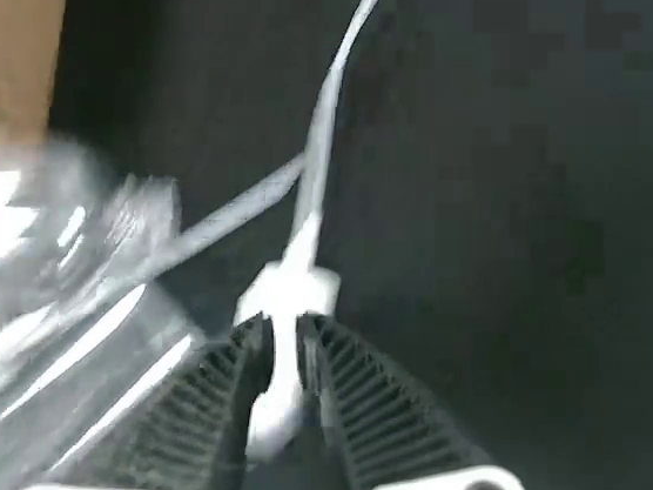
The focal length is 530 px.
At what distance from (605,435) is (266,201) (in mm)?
133

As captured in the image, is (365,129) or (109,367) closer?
(109,367)

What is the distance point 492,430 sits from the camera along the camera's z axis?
167 millimetres

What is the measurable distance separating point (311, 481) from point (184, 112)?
125mm

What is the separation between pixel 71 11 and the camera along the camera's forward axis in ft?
0.612

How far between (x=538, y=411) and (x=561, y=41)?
14.6 centimetres

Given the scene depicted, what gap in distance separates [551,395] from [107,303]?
14.2 centimetres

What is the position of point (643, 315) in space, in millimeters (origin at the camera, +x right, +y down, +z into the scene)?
(110, 25, 189)

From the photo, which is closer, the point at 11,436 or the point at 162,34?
the point at 11,436

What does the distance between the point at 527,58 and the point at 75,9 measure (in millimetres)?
169

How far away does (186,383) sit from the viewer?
10.6 cm

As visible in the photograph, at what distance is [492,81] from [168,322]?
0.148m

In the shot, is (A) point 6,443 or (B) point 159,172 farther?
(B) point 159,172

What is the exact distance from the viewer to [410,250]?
0.180 meters

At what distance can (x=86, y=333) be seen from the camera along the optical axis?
154mm

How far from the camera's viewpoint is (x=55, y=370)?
149 millimetres

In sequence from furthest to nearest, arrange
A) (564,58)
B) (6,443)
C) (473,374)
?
1. (564,58)
2. (473,374)
3. (6,443)

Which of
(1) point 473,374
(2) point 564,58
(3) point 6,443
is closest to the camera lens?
(3) point 6,443

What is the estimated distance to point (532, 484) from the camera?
0.164 metres

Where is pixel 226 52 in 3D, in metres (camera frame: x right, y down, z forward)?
(-0.036, -0.069, 0.192)

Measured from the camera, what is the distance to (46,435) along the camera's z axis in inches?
5.64

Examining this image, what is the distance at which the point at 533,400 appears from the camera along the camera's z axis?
0.173 metres

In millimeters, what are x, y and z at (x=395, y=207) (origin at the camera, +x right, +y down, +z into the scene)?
(24, -13, 184)
